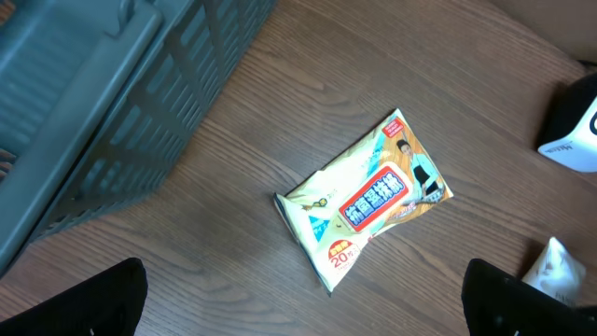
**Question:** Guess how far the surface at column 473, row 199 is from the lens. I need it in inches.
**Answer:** About 16.6 in from the camera.

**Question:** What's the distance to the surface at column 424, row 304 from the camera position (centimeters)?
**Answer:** I'd say 40.1 cm.

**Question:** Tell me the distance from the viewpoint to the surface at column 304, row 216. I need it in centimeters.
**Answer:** Its depth is about 35.7 cm.

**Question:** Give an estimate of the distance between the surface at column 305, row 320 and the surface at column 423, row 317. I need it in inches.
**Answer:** Best guess: 6.3 in.

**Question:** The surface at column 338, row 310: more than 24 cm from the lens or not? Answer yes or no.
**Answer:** yes

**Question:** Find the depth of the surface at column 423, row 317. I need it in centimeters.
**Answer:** Estimated at 40.0 cm.

